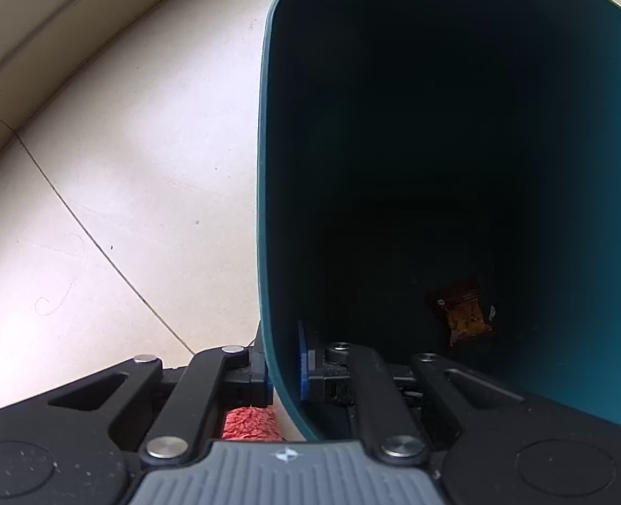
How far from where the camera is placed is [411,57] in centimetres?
19.7

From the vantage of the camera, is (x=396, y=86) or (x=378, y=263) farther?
(x=378, y=263)

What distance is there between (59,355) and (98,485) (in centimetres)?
39.7

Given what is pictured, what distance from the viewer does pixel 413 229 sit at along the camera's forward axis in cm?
37.0

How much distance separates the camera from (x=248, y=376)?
0.329 ft

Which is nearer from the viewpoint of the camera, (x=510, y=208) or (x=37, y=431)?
(x=37, y=431)

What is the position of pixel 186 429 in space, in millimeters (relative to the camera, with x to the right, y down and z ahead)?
(-21, 31, 63)

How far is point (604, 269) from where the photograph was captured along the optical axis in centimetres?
20.7

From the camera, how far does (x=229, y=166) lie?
0.414 metres

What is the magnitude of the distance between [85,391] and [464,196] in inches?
13.62

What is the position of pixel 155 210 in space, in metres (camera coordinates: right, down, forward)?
(-0.164, -0.043, 0.403)

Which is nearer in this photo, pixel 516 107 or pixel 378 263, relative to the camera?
pixel 516 107

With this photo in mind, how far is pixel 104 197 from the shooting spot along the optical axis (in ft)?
1.340

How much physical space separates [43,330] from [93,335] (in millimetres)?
70

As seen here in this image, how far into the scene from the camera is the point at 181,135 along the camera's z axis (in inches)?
16.79

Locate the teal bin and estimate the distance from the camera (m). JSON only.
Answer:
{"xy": [611, 208], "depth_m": 0.200}

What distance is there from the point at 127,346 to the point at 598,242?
0.412 metres

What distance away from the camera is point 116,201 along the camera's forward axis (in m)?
0.407
